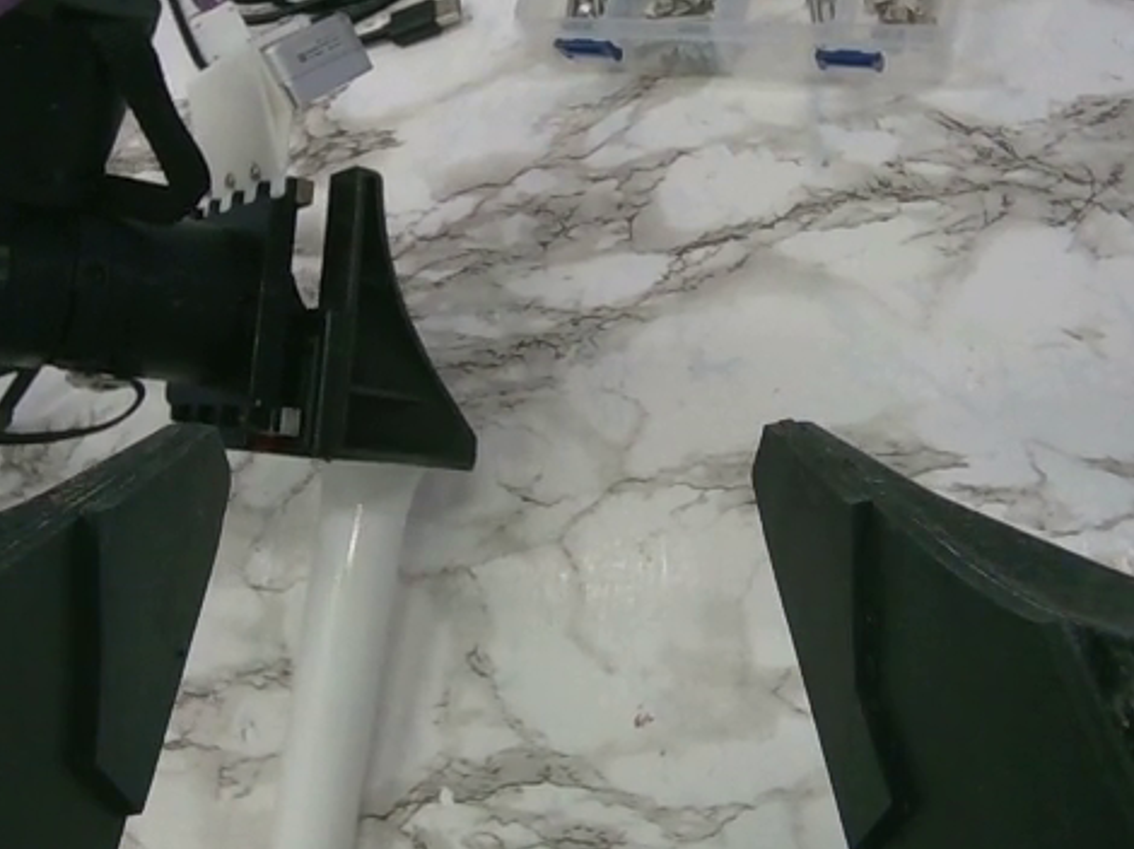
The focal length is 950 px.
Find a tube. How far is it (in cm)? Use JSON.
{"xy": [353, 589], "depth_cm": 36.6}
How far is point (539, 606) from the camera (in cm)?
38.3
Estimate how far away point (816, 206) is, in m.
0.41
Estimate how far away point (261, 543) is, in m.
0.43
